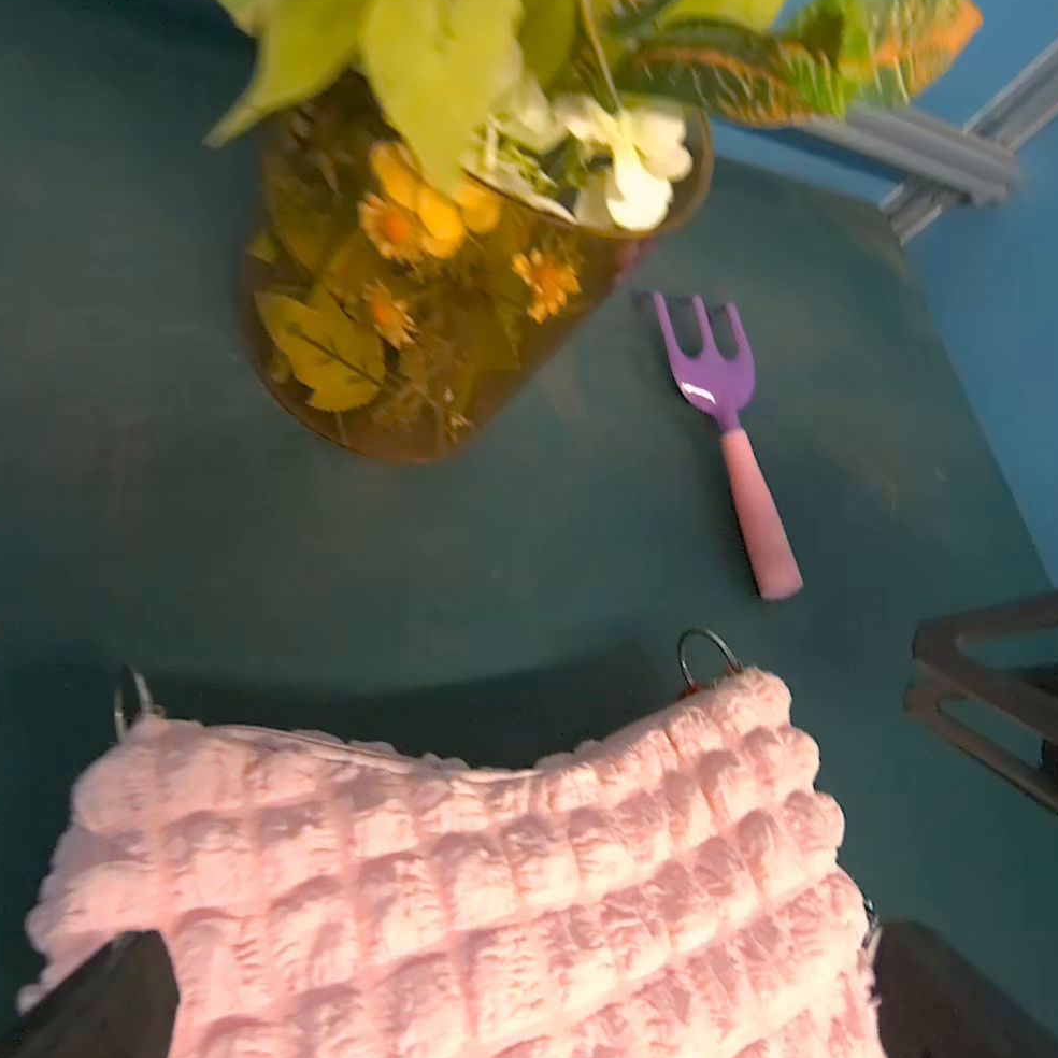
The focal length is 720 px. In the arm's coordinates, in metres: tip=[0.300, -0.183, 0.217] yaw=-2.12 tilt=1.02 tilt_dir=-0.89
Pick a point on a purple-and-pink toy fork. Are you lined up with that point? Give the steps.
Purple-and-pink toy fork: at (713, 379)
Going straight down, the gripper lands at: (302, 930)
Error right in the picture ~ 0.234 m
Error up in the picture ~ 0.290 m
Picture right, in the arm's axes = (cos(yaw), sin(yaw)) = (cos(-2.12), sin(-2.12)) = (-0.522, -0.853)
Picture up, in the arm's axes = (-sin(yaw), cos(yaw)) = (0.853, -0.522)
Move = error right * picture right + error up * picture up = 0.234 * (-0.522, -0.853) + 0.290 * (0.853, -0.522) = (0.125, -0.351) m
Goal = tip + move = (0.300, -0.183) + (0.125, -0.351) = (0.425, -0.534) m
Length of the move = sqrt(0.125**2 + (-0.351)**2) = 0.373 m
Lined up (within 0.02 m)? 0.373 >= 0.02, so no
